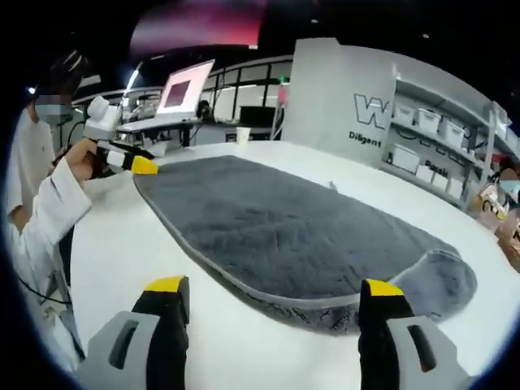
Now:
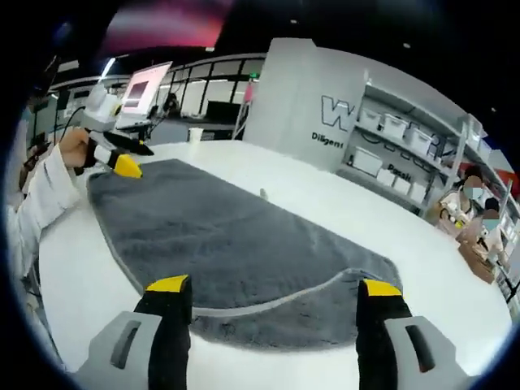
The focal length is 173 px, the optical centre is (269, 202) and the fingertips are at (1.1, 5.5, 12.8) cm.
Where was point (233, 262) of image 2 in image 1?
[333, 247]
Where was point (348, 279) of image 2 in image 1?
[432, 259]
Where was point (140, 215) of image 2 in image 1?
[212, 205]
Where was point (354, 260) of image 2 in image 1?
[428, 246]
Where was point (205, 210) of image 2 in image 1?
[287, 200]
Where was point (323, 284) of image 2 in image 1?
[415, 265]
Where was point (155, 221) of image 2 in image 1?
[232, 210]
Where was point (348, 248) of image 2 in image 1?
[420, 235]
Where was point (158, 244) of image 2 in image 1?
[248, 234]
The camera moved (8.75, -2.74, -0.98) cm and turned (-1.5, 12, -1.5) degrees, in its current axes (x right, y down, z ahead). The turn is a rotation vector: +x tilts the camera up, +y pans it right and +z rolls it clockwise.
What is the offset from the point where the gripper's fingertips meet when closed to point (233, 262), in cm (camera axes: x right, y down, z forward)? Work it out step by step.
In image 1: (333, 247)
Lens distortion: too large to triangulate
Depth ≈ 22.2 cm
Right of the camera ≈ -4.8 cm
Down from the camera ≈ 8.1 cm
Offset = (right, down, depth) − fingertips = (-4.8, 8.1, 22.2) − (1.1, 5.5, 12.8) = (-5.9, 2.6, 9.4) cm
Would the fingertips close on that exact spot? no
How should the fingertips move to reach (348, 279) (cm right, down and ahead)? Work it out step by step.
In image 1: (432, 259)
Lens distortion: too large to triangulate
Depth ≈ 23.6 cm
Right of the camera ≈ 12.8 cm
Down from the camera ≈ 12.2 cm
Offset = (right, down, depth) − fingertips = (12.8, 12.2, 23.6) − (1.1, 5.5, 12.8) = (11.7, 6.7, 10.8) cm
Would the fingertips close on that exact spot? no
